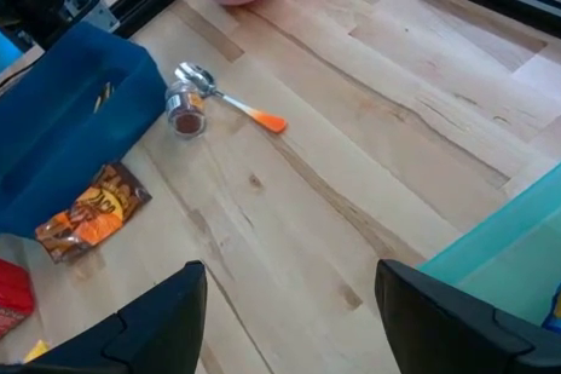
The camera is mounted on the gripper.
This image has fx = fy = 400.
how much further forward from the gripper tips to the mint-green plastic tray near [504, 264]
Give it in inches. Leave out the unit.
6
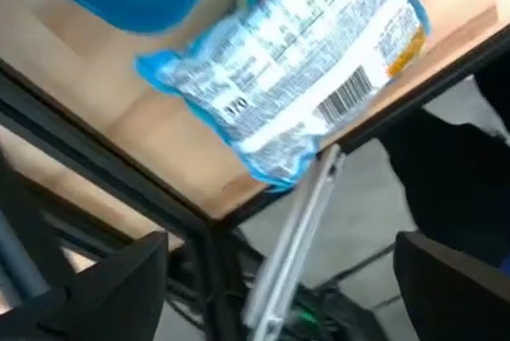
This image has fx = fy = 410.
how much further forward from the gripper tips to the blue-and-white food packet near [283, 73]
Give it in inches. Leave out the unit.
4
